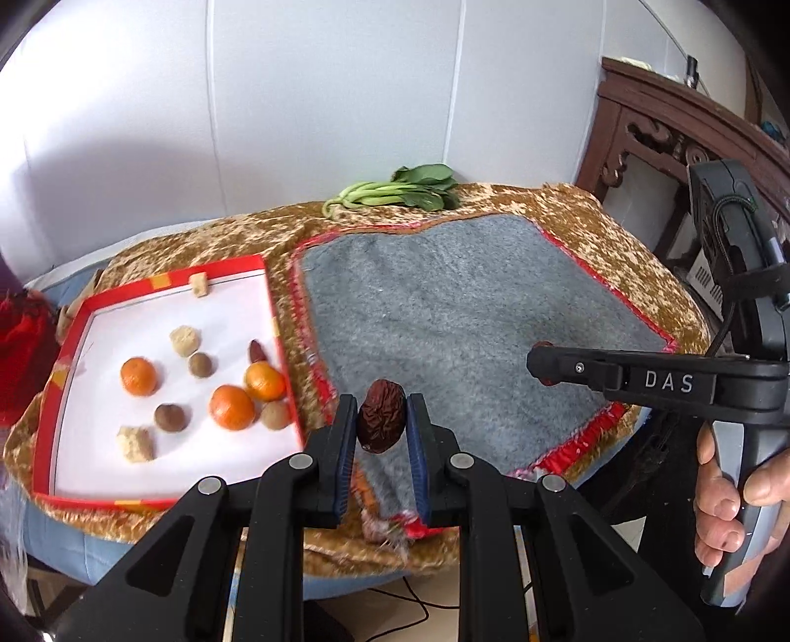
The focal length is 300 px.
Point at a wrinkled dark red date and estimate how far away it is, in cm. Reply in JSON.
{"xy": [382, 411], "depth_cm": 11.4}
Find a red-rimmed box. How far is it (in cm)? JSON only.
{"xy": [124, 322], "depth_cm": 26.0}
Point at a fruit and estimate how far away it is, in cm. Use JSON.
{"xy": [264, 382], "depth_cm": 21.0}
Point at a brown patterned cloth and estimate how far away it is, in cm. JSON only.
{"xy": [563, 210], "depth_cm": 49.6}
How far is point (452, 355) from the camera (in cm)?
26.7
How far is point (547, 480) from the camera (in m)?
0.064
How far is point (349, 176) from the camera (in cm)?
46.7
